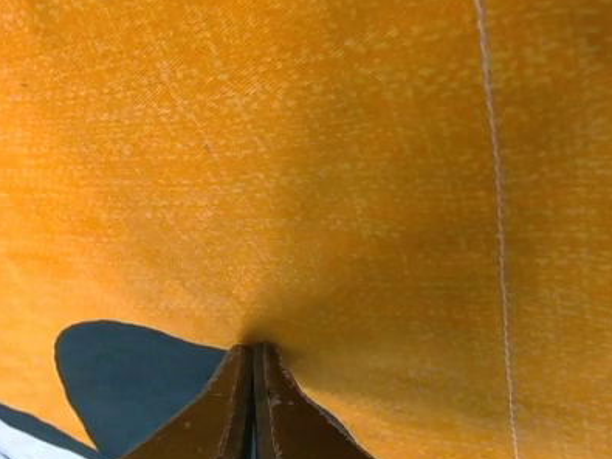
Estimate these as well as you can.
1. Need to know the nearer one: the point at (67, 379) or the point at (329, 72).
The point at (329, 72).
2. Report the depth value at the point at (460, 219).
96 millimeters.
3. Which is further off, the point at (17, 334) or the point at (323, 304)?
The point at (17, 334).
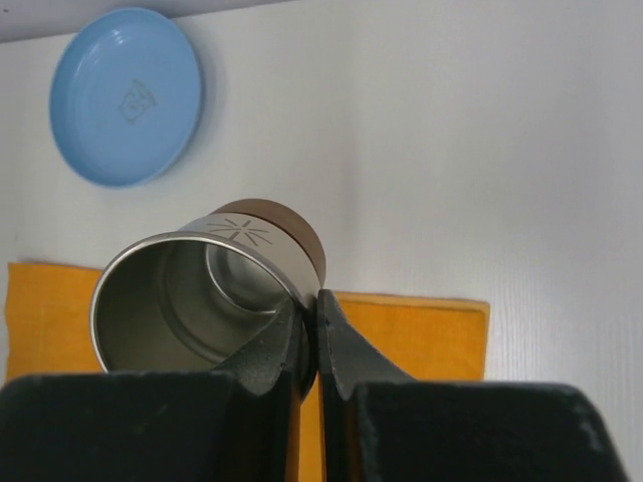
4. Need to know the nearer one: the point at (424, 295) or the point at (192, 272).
The point at (192, 272).
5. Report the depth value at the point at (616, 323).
328 millimeters.
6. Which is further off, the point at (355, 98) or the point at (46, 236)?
The point at (46, 236).
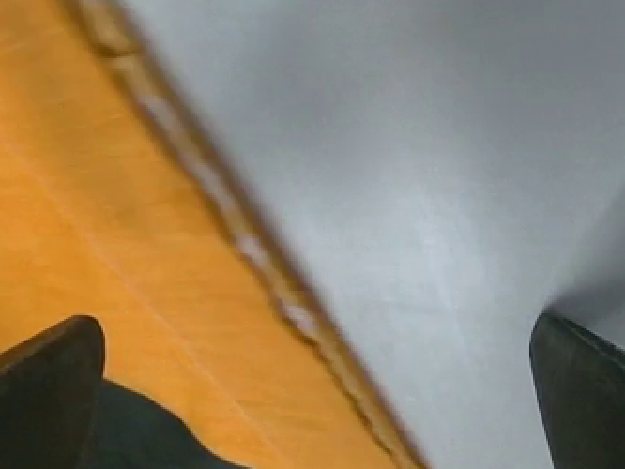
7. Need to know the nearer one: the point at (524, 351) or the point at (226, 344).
The point at (524, 351).
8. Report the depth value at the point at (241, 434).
255 millimeters.
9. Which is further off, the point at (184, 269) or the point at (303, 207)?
The point at (184, 269).
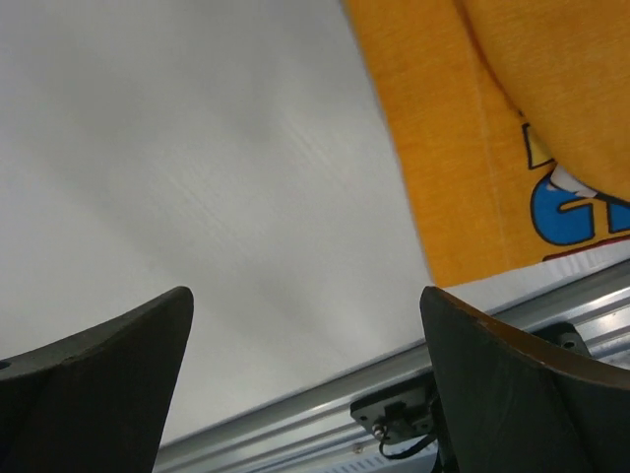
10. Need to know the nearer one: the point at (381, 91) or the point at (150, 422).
The point at (150, 422).
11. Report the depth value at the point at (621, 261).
251 millimeters.
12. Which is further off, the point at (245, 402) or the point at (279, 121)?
The point at (245, 402).
